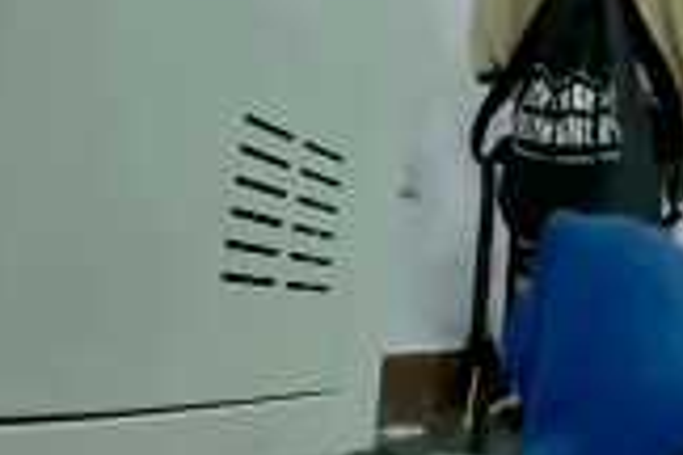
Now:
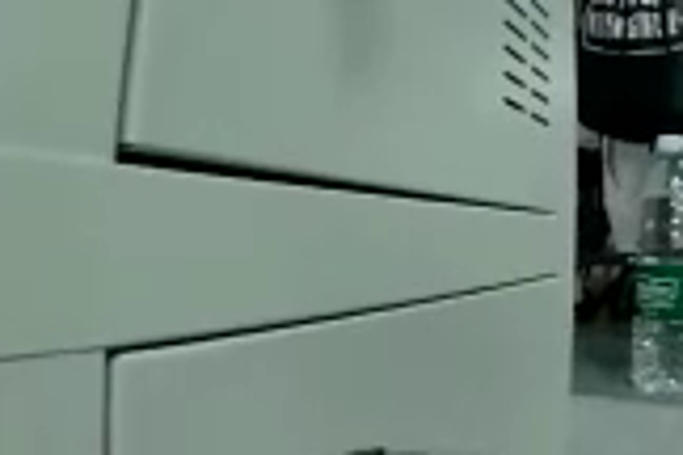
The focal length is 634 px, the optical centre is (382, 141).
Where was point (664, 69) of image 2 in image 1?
[591, 179]
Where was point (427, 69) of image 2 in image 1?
[38, 267]
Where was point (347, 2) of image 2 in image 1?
out of view
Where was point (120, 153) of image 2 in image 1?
out of view
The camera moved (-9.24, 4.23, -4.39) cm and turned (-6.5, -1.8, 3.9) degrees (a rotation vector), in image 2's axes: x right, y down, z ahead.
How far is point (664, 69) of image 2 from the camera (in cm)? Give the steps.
Same point in image 1: (591, 179)
Lens distortion: too large to triangulate
Depth ~ 88.3 cm
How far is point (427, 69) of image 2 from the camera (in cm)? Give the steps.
Same point in image 1: (38, 267)
Lens distortion: too large to triangulate
Depth ~ 19.4 cm
